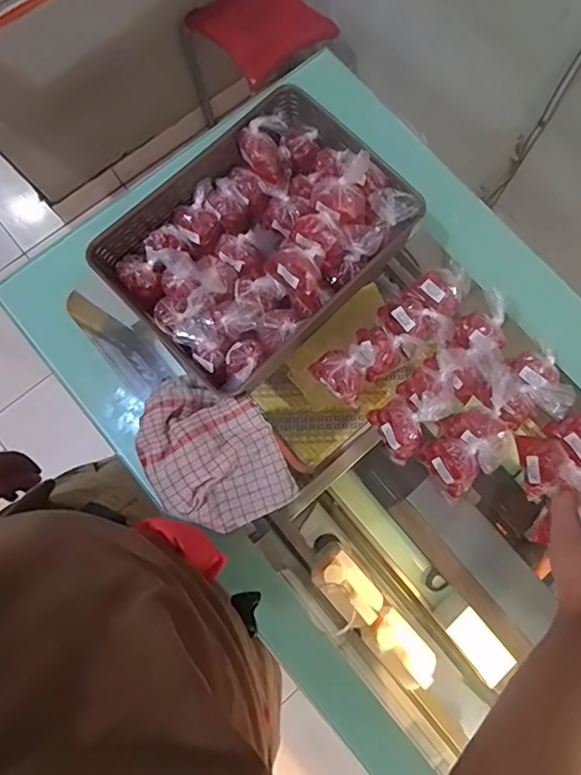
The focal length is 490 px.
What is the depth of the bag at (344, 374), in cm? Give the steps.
Edges: (370, 351), (332, 394)
Physical size: about 7.1 cm
Size in pixels = sqrt((370 - 332)^2 + (394 - 351)^2) = 57 px
Distance from the camera = focal length * physical size / size in pixels = 490 * 7.1 / 57 = 61.0 cm
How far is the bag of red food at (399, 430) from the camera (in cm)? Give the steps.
Edges: (374, 409), (407, 461)
Physical size: about 7.5 cm
Size in pixels = sqrt((407 - 374)^2 + (461 - 409)^2) = 62 px
Distance from the camera = focal length * physical size / size in pixels = 490 * 7.5 / 62 = 59.3 cm
